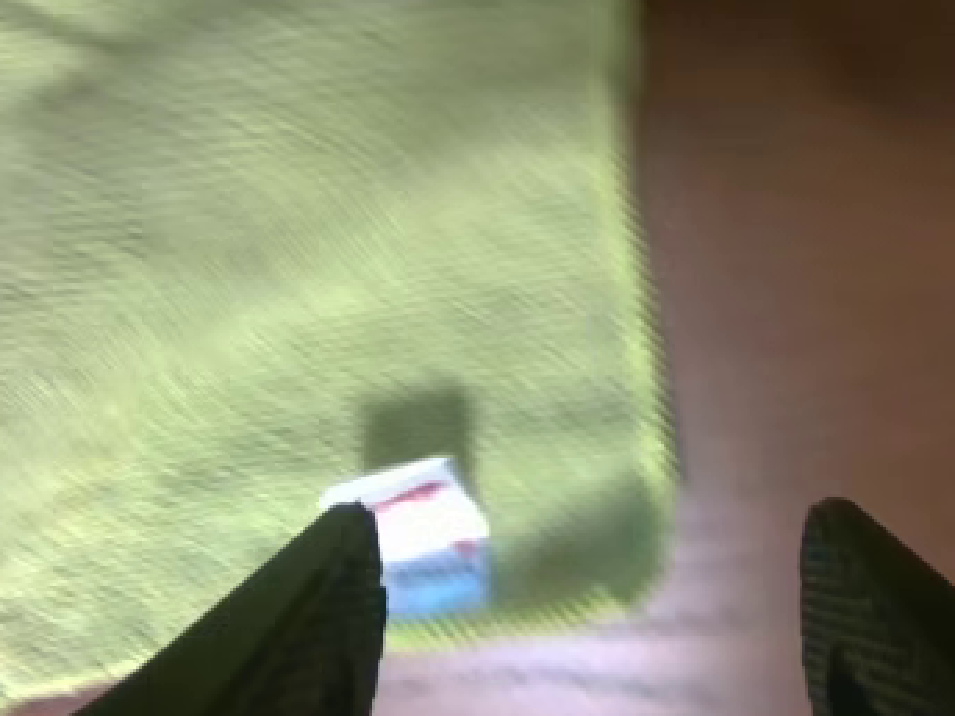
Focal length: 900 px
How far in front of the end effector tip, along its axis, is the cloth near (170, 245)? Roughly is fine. Roughly 0.07 metres.
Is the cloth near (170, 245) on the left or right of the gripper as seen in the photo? Pretty sure it's left.
